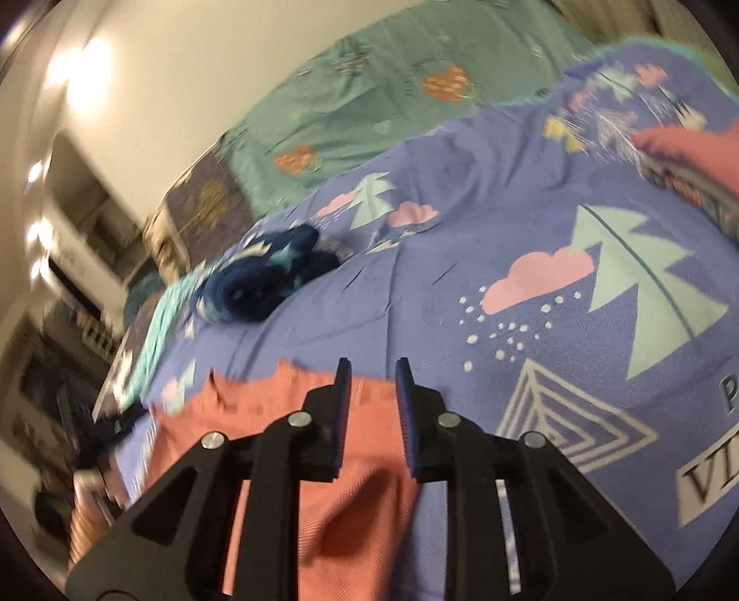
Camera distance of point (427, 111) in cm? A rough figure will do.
74 centimetres
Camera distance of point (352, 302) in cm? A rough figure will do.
29 centimetres
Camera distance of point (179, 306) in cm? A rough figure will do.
72 centimetres
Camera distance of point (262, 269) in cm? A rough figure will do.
38 centimetres
